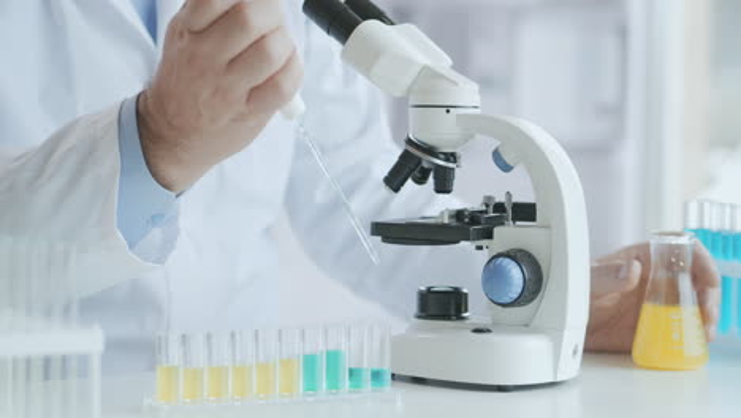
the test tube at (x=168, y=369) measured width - 1.4 cm.
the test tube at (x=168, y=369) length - 4.6 cm.
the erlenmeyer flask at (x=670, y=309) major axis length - 10.1 cm.
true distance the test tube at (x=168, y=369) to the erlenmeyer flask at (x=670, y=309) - 38.6 cm.
